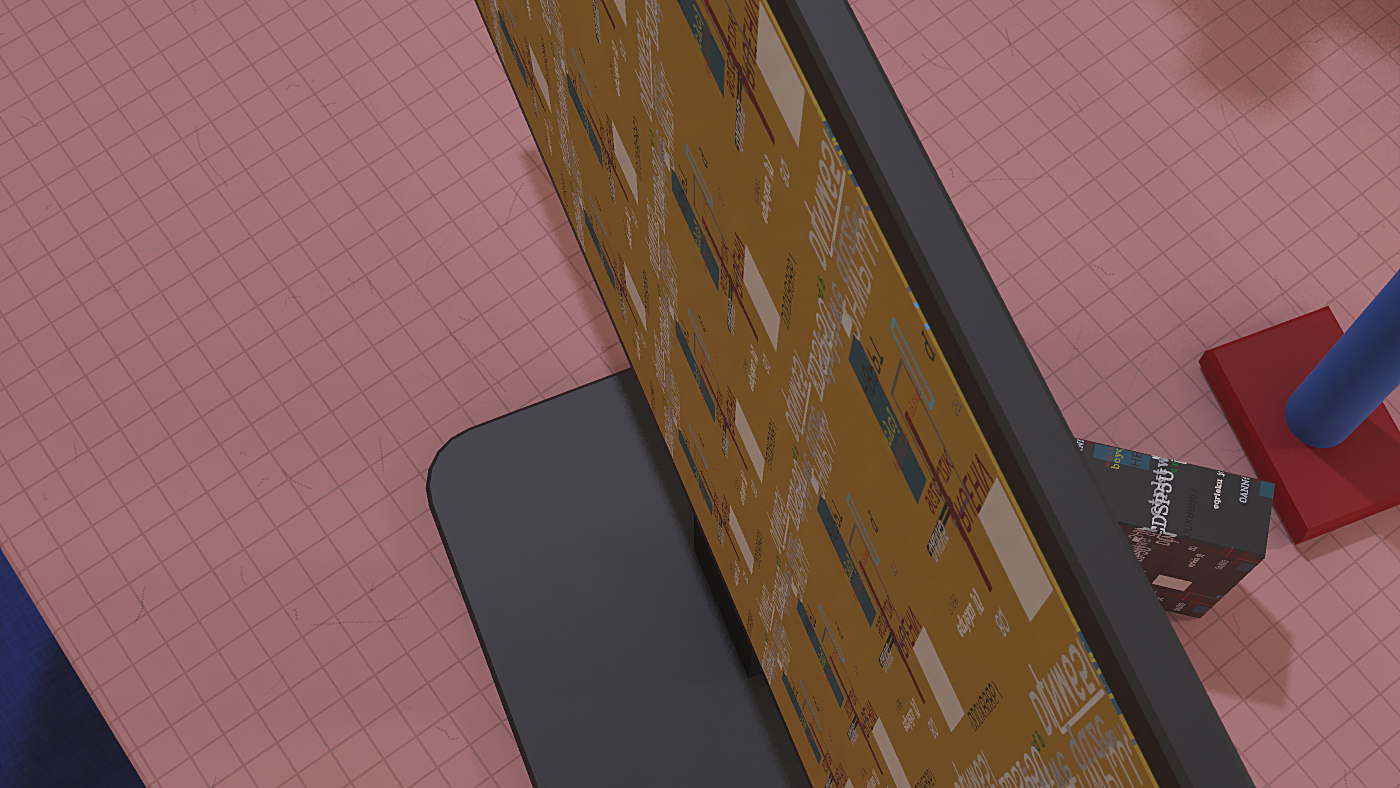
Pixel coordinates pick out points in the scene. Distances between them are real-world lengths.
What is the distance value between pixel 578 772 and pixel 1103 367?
10.69 inches

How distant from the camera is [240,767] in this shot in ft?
2.191

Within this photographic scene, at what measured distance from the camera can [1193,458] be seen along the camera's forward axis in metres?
0.715

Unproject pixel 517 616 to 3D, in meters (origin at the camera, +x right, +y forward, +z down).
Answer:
(-0.071, 0.679, 0.086)

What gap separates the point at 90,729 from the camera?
1404mm

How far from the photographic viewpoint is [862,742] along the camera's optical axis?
15.96 inches

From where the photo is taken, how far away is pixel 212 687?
26.74 inches

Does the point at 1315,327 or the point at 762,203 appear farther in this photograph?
the point at 1315,327

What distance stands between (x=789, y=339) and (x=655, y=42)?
0.216 feet

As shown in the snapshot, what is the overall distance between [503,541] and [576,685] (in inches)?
2.54

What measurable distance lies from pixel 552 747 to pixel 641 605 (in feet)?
0.210

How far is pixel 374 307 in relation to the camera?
0.738 m

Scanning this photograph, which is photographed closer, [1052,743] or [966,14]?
[1052,743]

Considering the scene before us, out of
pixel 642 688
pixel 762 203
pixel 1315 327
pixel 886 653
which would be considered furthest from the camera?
pixel 1315 327

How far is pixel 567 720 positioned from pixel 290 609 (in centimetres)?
12.0

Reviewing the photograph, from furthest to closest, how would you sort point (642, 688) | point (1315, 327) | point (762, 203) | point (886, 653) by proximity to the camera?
point (1315, 327) → point (642, 688) → point (886, 653) → point (762, 203)

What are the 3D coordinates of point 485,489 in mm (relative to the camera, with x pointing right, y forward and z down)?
(-85, 698, 38)

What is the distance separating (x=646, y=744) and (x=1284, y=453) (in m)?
0.277

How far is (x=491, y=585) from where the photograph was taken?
0.684 metres

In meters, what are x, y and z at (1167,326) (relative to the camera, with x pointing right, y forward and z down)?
(0.196, 0.736, -0.028)

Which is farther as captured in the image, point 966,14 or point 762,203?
point 966,14

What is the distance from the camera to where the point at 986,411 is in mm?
222

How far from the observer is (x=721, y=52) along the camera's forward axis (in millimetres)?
288
